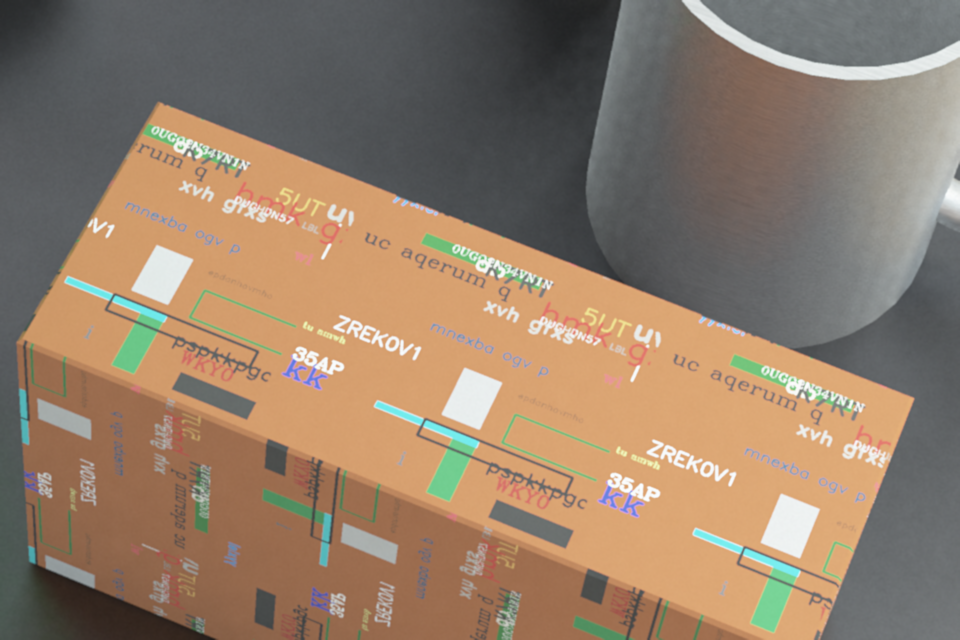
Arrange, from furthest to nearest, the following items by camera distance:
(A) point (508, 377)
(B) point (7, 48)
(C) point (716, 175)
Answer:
1. (B) point (7, 48)
2. (C) point (716, 175)
3. (A) point (508, 377)

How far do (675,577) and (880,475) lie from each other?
0.149 ft

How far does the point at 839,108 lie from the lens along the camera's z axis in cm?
64.7

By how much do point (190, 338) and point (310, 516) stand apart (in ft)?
0.132

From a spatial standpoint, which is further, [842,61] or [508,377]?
[842,61]

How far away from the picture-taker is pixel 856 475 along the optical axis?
0.606 metres

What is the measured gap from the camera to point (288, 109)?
74.6 centimetres

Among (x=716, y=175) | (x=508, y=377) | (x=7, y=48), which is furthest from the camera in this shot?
(x=7, y=48)

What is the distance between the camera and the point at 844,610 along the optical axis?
0.690 m

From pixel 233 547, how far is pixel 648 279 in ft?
0.424

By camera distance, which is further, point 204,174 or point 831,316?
point 831,316

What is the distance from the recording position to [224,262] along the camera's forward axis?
2.029 ft

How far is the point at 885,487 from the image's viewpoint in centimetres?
70.7

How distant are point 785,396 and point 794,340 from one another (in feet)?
0.356

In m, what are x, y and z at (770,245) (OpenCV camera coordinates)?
(0.061, -0.016, 0.689)

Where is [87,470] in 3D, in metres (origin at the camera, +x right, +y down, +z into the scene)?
(-0.076, 0.029, 0.636)

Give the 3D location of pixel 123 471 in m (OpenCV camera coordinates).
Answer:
(-0.068, 0.029, 0.630)

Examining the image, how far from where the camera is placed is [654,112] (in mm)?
678

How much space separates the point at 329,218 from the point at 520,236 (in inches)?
4.49

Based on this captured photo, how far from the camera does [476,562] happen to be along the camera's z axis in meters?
0.604

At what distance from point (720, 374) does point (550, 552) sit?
0.051 m

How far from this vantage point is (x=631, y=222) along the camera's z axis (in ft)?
2.334
